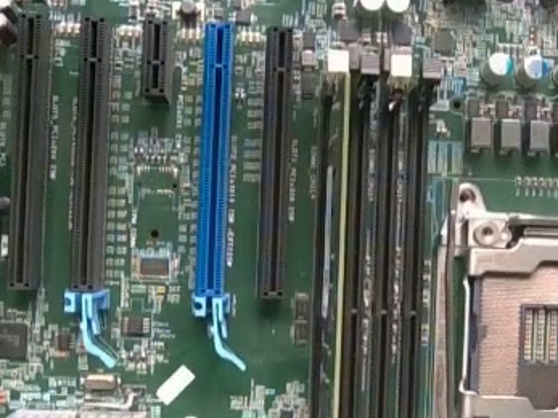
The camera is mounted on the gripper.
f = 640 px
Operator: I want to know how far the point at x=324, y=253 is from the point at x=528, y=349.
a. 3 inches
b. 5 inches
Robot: a
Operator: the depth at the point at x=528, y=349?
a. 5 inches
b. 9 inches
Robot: b
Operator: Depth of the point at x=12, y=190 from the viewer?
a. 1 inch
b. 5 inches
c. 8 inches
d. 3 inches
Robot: c
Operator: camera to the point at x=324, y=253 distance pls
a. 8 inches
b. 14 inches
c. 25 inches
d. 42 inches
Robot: a
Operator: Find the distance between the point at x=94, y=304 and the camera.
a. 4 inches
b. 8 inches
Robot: b
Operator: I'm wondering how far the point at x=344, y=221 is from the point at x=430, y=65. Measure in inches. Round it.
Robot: 2 inches
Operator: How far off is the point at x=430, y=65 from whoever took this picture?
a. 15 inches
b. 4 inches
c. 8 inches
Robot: c
